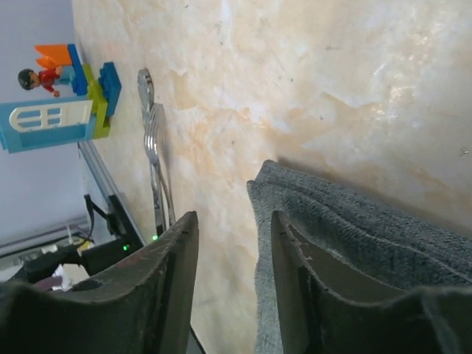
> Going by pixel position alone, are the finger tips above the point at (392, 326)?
Yes.
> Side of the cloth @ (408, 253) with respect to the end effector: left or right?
Right, judging by the image.
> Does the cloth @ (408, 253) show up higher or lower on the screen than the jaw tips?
The cloth @ (408, 253) is lower in the picture.
